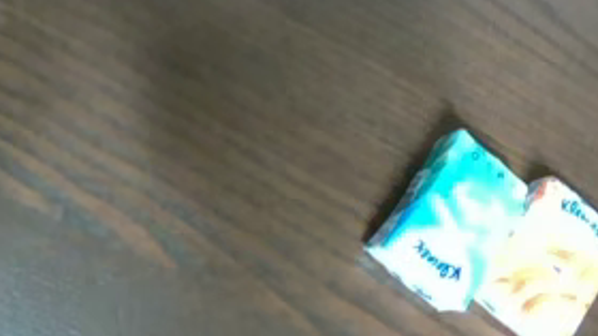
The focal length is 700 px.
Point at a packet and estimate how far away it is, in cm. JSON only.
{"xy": [460, 210], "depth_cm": 33.2}
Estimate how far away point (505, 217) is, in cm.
33.6
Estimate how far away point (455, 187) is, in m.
0.336
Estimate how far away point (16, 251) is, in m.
0.308
